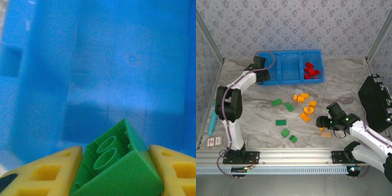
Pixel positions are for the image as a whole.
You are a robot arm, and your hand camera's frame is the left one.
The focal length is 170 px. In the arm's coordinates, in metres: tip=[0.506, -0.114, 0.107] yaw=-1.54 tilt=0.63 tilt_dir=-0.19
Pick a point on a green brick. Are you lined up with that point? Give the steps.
Green brick: at (119, 170)
Going straight down, the gripper lands at: (114, 156)
Error right in the image ≈ -0.003 m
Error up in the image ≈ 0.001 m
Image right, in the arm's axes = (cos(yaw), sin(yaw)) = (cos(-1.54), sin(-1.54)) = (0.031, -1.000)
Image up, in the arm's axes = (-sin(yaw), cos(yaw)) = (1.000, 0.031)
Move = error right × image right + error up × image up = -0.003 × (0.031, -1.000) + 0.001 × (1.000, 0.031) = (0.001, 0.003) m
New position = tip + move = (0.506, -0.114) + (0.001, 0.003) = (0.507, -0.111) m
Length of the move = √(0.001² + 0.003²) = 0.003 m
Lined up (within 0.02 m)? 0.003 < 0.02, so yes
